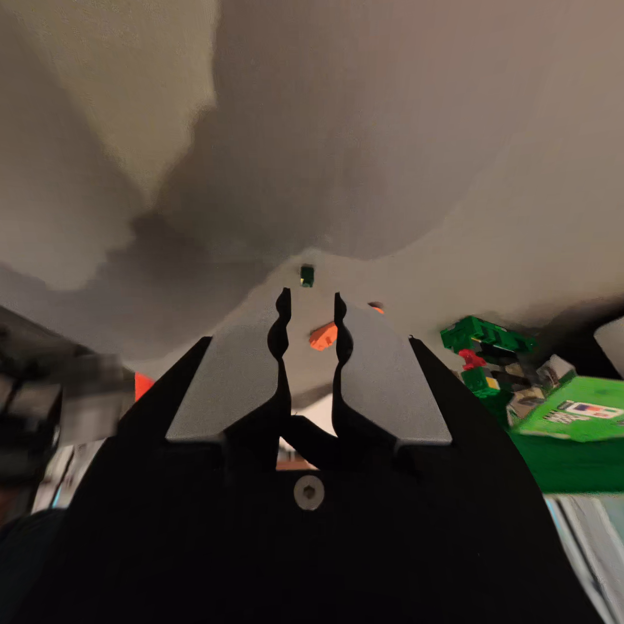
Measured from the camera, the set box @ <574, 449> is 33.3 centimetres away.
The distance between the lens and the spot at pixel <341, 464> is 9.2 centimetres.
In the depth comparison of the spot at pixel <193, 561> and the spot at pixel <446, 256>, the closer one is the spot at pixel <193, 561>.
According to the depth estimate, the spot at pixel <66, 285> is 17.6 centimetres from the camera.
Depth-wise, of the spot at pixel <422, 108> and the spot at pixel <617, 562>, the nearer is the spot at pixel <422, 108>.
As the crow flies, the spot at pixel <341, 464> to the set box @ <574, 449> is 42.1 centimetres.
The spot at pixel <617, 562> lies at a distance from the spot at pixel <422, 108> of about 463.0 centimetres.
